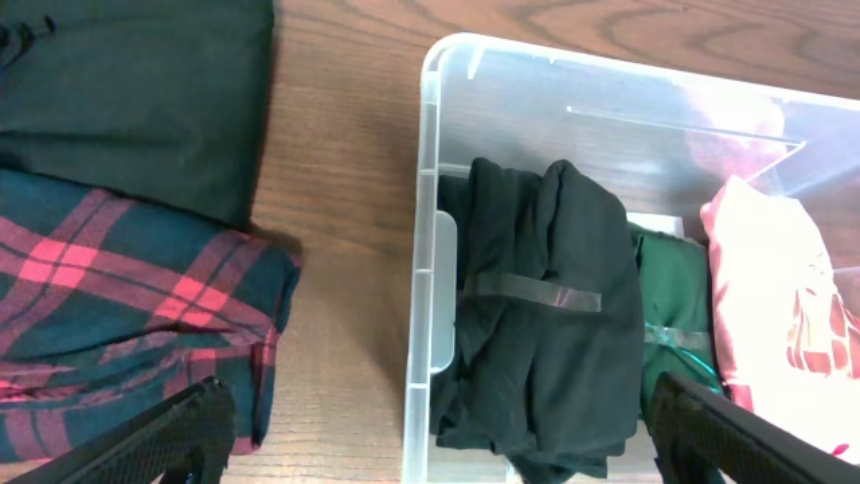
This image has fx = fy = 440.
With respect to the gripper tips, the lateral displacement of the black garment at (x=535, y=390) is 6cm right.
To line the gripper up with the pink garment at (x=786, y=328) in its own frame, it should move 25cm right and 11cm down.
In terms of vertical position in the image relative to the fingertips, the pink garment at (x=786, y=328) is further up.
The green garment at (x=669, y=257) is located 27cm from the end effector's fingertips.
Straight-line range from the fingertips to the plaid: 23cm.
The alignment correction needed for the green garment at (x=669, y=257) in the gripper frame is 17cm right and 7cm down.
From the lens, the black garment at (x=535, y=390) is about 23cm away.
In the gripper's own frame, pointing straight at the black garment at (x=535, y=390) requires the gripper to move down.
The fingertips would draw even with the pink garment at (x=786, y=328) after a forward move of 17cm.
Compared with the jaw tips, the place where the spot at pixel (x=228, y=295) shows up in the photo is higher.
